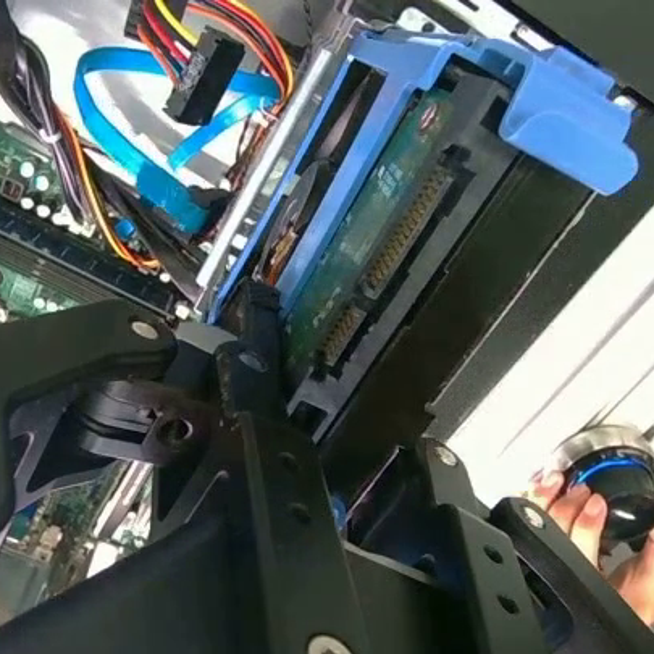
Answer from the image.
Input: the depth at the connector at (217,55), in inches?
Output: about 6.3 in
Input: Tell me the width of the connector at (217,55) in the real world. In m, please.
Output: about 0.012 m
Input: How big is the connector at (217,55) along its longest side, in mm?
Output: about 24 mm
